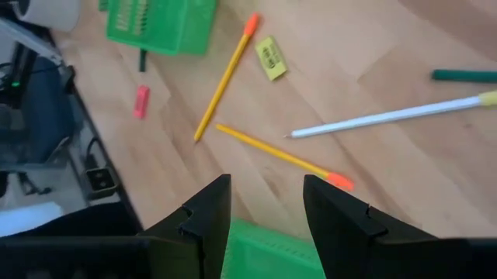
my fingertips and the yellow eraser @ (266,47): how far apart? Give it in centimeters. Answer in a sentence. The gap from the gripper tips to the yellow eraser @ (266,47) is around 20 cm.
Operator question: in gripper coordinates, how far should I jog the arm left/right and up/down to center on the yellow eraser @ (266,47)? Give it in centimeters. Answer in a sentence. The sideways and vertical offset from the gripper's axis to the yellow eraser @ (266,47) is 1 cm to the right and 6 cm up.
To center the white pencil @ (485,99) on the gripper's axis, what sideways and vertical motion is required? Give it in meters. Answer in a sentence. The alignment correction needed for the white pencil @ (485,99) in the gripper's frame is 0.16 m to the right and 0.02 m up.
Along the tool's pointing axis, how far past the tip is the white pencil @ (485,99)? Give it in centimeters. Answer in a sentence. Moving straight along its axis, the tool tip reaches the level of the white pencil @ (485,99) after 8 cm.
